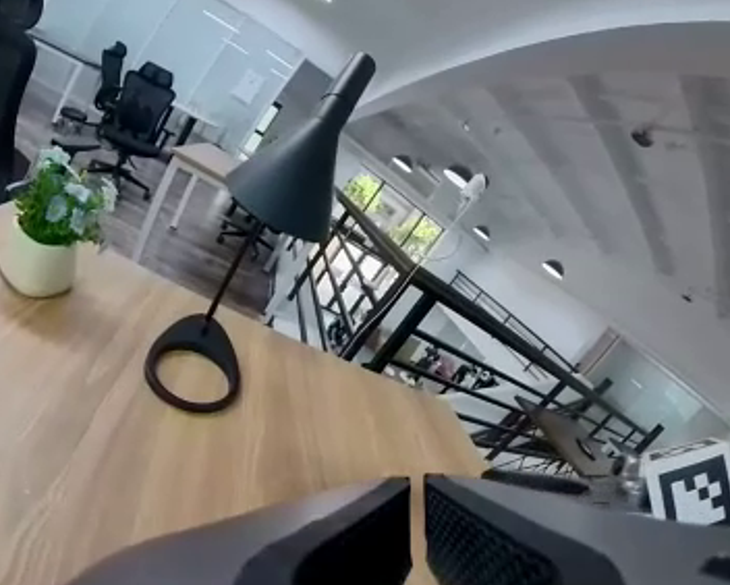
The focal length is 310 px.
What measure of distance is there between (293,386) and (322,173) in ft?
1.238

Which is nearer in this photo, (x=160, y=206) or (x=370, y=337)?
(x=370, y=337)

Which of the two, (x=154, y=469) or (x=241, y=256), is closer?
(x=154, y=469)

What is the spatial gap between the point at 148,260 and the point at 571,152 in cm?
451.7

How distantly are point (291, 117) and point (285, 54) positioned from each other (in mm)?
951

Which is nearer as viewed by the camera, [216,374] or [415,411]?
[216,374]

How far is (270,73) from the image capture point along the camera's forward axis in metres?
4.196

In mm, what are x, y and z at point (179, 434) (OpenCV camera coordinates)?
(-232, 168, 342)

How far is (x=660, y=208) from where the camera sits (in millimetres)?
2646

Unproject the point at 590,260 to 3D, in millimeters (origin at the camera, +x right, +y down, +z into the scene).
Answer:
(4229, -683, 5025)

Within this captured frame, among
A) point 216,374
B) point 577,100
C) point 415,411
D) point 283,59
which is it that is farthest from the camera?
point 283,59

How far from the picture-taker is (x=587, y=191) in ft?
12.014

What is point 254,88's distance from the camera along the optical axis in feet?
13.873

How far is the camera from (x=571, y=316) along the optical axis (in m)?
5.337

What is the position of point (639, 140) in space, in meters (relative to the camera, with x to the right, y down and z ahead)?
(2.141, -1.294, 1.823)

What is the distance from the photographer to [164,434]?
12.97 inches

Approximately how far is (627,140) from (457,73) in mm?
2057

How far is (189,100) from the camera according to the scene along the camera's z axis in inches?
156.75

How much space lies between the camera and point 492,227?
608.4 cm

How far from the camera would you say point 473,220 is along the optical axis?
245.94 inches

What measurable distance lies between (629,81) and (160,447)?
3.434 meters

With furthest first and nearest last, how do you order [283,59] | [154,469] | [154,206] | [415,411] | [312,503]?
[283,59]
[154,206]
[415,411]
[154,469]
[312,503]

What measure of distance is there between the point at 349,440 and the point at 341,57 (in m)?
5.271
